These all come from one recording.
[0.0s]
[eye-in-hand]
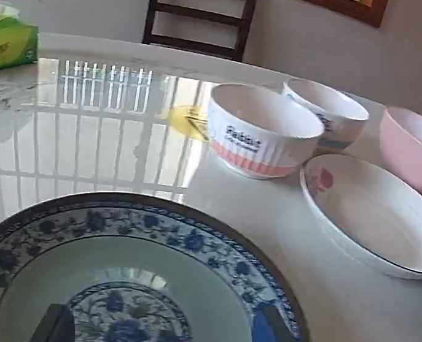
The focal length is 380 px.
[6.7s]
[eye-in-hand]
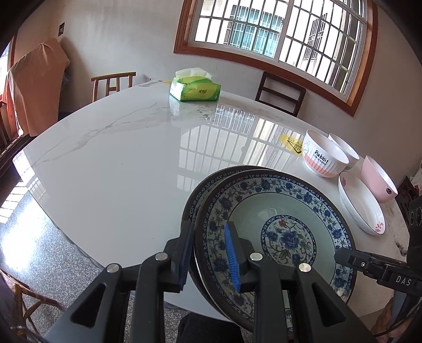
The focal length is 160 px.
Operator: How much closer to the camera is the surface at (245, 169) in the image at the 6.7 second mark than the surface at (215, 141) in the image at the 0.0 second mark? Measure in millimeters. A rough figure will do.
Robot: 147 millimetres
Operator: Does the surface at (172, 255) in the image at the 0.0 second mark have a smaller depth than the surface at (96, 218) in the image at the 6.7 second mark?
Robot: no
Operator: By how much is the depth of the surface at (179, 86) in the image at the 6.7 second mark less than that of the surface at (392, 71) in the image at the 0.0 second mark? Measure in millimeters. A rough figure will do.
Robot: 995 millimetres
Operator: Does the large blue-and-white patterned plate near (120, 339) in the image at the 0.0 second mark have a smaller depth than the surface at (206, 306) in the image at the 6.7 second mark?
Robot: no
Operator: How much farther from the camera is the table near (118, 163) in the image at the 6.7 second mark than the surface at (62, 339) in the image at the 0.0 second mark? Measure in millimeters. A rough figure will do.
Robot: 115 millimetres
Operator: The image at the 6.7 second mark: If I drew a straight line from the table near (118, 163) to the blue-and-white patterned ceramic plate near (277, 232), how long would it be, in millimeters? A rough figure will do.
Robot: 225 millimetres
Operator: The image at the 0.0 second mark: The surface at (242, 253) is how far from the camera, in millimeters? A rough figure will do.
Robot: 220 millimetres
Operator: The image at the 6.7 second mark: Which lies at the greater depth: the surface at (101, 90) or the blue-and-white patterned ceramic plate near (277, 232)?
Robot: the surface at (101, 90)
